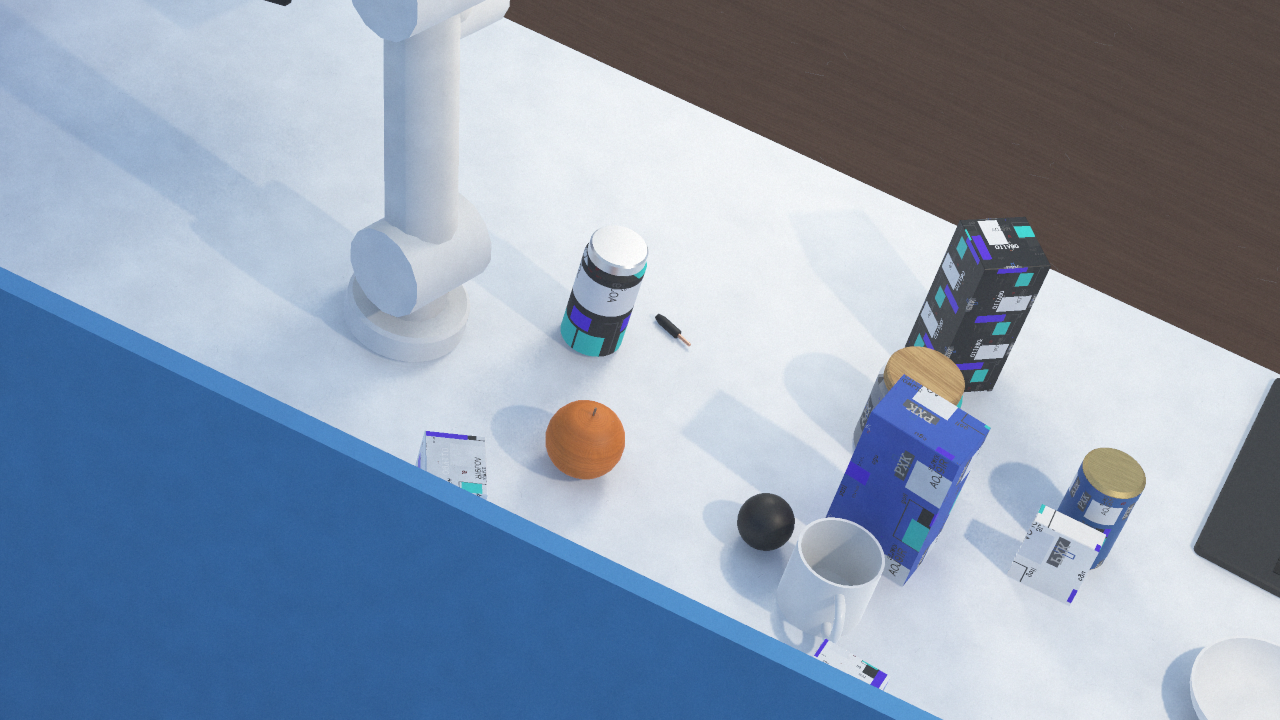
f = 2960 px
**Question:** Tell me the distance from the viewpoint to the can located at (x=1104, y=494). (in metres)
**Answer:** 2.9 meters.

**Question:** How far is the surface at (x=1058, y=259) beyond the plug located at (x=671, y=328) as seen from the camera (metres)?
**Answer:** 1.3 meters.

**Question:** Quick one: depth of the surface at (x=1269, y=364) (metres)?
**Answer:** 4.3 meters.

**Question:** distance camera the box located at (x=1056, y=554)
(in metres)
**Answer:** 2.9 meters.

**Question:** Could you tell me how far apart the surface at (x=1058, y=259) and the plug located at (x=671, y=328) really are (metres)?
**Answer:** 1.4 meters.

